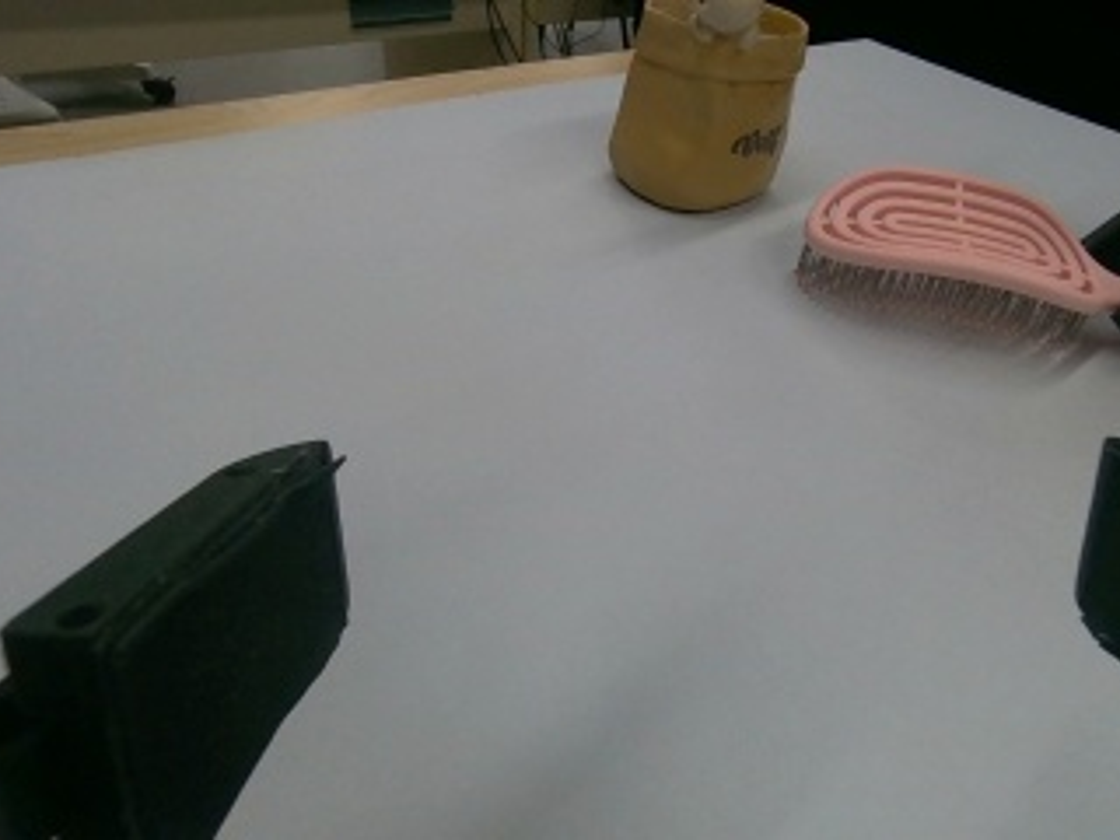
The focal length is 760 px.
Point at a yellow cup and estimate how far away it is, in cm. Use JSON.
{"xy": [698, 131], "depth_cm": 32.7}
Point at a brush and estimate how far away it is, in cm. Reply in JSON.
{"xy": [936, 246], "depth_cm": 28.7}
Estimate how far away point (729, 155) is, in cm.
33.6
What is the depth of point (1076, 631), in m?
0.20
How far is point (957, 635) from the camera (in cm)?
19.0
